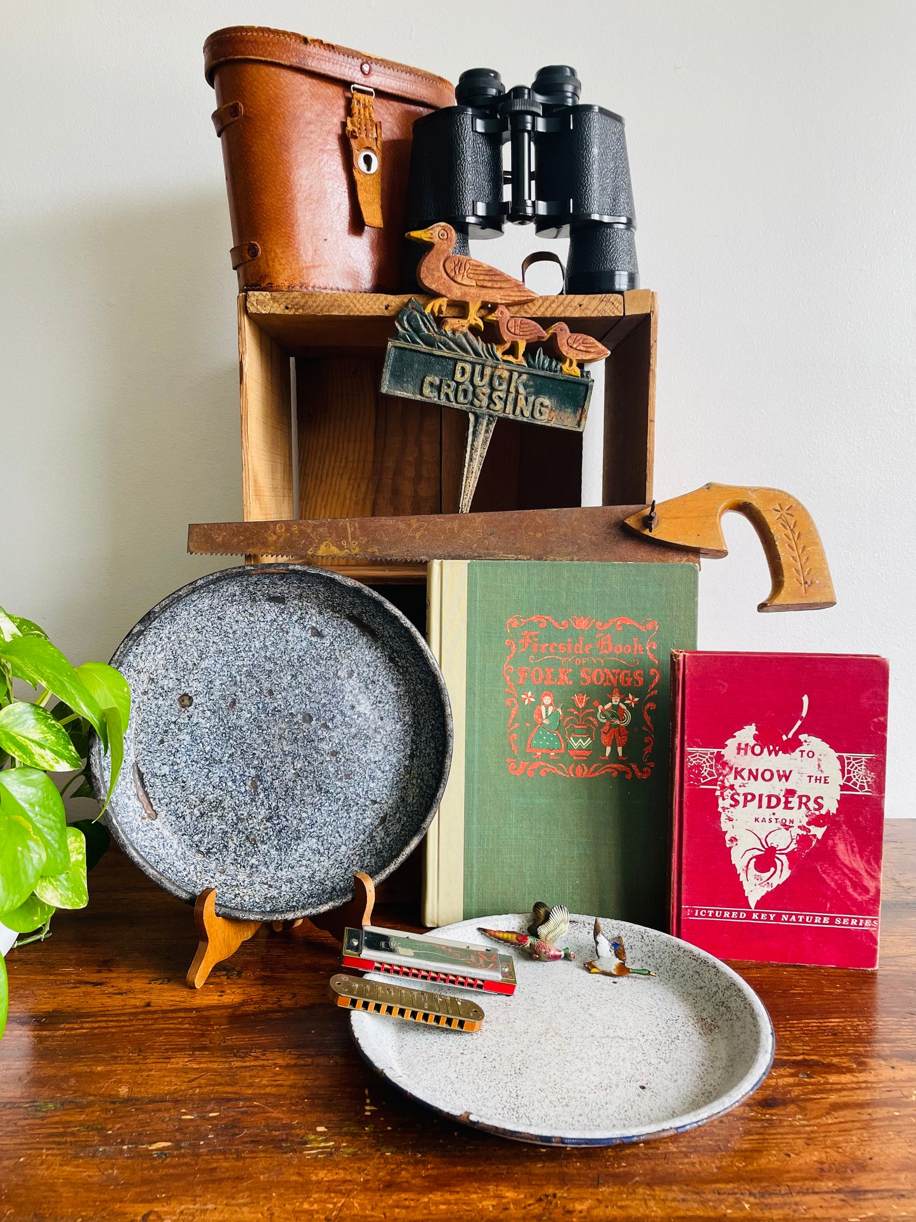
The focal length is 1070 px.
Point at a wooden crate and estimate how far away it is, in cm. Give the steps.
Location: (418, 436)
Opposite edges: (242, 415), (652, 418)
Span in the image = sqrt((652 - 242)^2 + (418 - 415)^2) = 410 px
Physical span: about 37.4 cm
Depth = focal length * physical span / span in the image = 1070 * 37.4 / 410 = 97.6 cm
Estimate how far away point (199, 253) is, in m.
0.985
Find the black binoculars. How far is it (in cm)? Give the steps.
Location: (539, 176)
Opposite edges: (416, 120), (634, 225)
Span in the image = sqrt((634 - 416)^2 + (225 - 120)^2) = 242 px
Physical span: about 18.3 cm
Depth = focal length * physical span / span in the image = 1070 * 18.3 / 242 = 80.9 cm
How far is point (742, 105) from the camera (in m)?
0.962
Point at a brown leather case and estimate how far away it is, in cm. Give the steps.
Location: (314, 158)
Opposite edges: (290, 33), (338, 290)
Span in the image = sqrt((338 - 290)^2 + (290 - 33)^2) = 261 px
Physical span: about 19.9 cm
Depth = focal length * physical span / span in the image = 1070 * 19.9 / 261 = 81.6 cm
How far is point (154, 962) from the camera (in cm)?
74.3
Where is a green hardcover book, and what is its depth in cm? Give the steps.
Location: (556, 734)
Opposite edges: (541, 898), (570, 565)
Span in the image = sqrt((570 - 541)^2 + (898 - 565)^2) = 334 px
Physical span: about 24.9 cm
Depth = focal length * physical span / span in the image = 1070 * 24.9 / 334 = 79.8 cm
